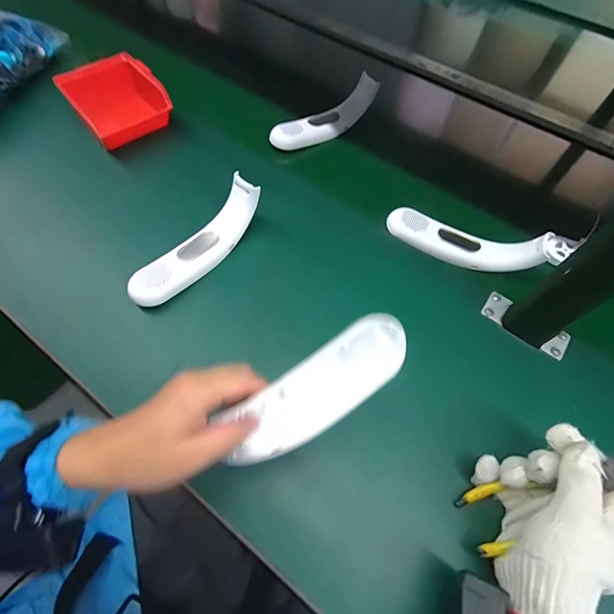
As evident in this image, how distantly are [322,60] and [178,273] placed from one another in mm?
1101

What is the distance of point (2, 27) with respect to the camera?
23.84 inches

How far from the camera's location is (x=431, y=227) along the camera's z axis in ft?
1.57

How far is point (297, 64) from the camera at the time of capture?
1.23m

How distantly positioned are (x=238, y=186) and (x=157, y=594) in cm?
51.1

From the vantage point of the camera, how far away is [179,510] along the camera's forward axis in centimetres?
49.0

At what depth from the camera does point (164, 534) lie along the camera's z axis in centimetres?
46.5

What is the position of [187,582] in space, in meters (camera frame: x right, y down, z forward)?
(-0.153, 0.352, 0.447)

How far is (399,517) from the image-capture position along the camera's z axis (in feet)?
1.22

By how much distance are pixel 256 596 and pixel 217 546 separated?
3.19 inches

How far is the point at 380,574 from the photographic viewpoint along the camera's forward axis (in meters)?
0.35

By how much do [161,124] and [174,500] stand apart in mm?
564

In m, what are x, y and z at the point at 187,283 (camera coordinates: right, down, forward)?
(-0.146, -0.029, 0.427)

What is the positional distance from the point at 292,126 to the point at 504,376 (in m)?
0.48

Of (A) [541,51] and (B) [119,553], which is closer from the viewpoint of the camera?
(B) [119,553]

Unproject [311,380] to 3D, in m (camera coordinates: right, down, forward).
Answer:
(0.003, 0.058, 0.273)

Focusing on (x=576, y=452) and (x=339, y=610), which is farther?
(x=339, y=610)

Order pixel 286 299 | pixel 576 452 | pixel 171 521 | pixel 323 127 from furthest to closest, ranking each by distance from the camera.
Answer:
pixel 286 299, pixel 323 127, pixel 171 521, pixel 576 452

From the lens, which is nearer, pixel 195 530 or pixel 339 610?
pixel 339 610

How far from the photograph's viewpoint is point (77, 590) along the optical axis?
403 millimetres

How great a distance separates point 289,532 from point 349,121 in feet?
2.02

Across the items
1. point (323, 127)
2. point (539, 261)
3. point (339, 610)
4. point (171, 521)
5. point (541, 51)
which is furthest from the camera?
point (541, 51)

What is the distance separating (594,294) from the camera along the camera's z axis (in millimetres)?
318
